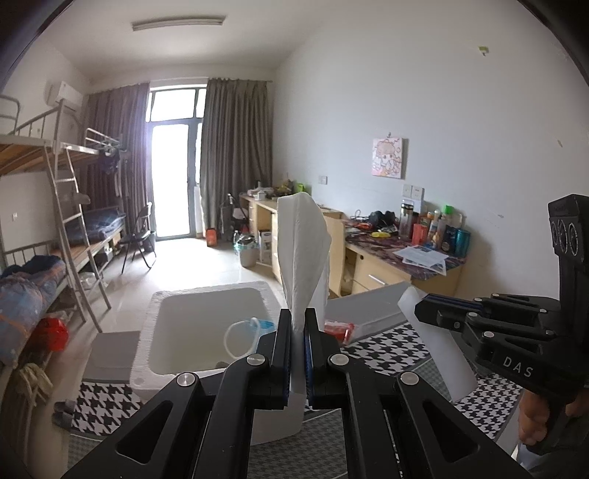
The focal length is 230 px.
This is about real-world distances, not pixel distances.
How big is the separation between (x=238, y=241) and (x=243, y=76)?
9.636 ft

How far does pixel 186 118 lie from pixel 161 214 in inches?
66.09

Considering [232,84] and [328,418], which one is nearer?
[328,418]

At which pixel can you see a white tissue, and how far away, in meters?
(303, 250), 0.128 meters

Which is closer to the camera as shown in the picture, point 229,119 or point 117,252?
point 117,252

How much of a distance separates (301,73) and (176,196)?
2729 mm

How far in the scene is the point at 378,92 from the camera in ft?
4.514

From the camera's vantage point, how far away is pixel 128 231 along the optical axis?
2809 mm

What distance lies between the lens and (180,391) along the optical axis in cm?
6.0

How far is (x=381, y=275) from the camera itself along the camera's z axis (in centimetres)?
96.3

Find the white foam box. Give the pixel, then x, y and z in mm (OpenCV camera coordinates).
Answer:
(147, 353), at (-150, 97, 176)

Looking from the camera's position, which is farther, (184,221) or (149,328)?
(184,221)

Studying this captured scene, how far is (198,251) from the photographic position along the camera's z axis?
9.917ft

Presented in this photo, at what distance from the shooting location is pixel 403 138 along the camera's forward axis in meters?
1.311

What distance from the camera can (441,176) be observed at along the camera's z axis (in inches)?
43.86

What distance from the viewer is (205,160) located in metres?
3.178

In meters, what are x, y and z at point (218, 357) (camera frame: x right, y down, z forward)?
(-0.130, 0.169, 0.338)

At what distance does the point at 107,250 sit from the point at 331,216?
2807 millimetres

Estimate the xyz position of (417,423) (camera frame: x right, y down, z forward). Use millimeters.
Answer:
(35, 49, 46)
